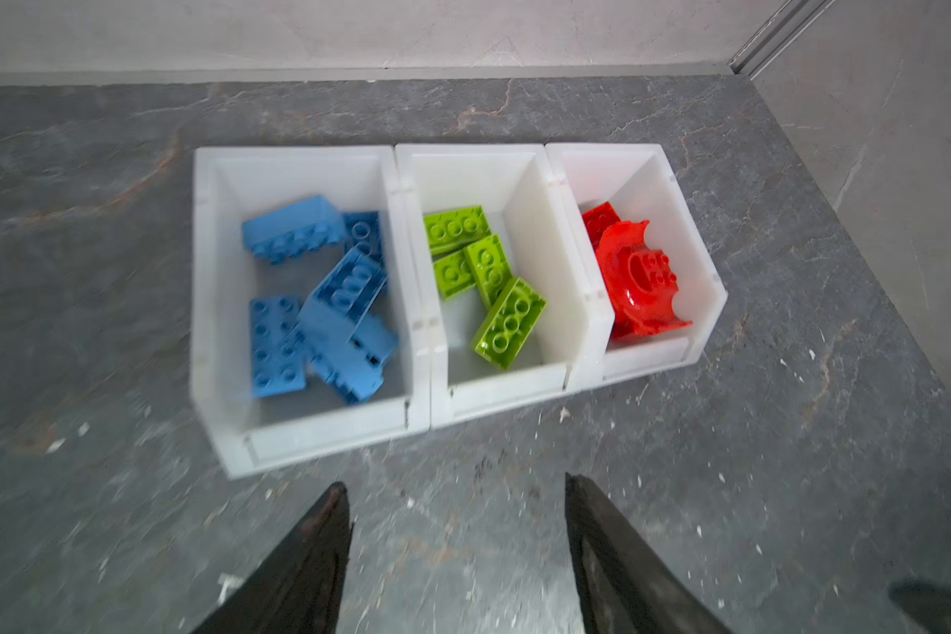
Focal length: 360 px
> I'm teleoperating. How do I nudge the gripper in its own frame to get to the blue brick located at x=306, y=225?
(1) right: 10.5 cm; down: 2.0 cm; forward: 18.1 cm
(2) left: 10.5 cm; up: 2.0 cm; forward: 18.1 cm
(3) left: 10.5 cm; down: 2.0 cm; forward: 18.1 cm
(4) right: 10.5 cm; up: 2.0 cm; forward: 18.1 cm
2
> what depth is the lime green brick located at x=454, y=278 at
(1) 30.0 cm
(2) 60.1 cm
1
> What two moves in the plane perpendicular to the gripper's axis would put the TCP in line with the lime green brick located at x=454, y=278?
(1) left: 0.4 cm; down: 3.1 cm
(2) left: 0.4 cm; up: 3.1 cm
1
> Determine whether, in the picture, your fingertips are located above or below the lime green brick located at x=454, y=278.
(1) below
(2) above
1
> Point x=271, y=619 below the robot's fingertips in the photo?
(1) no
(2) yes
2
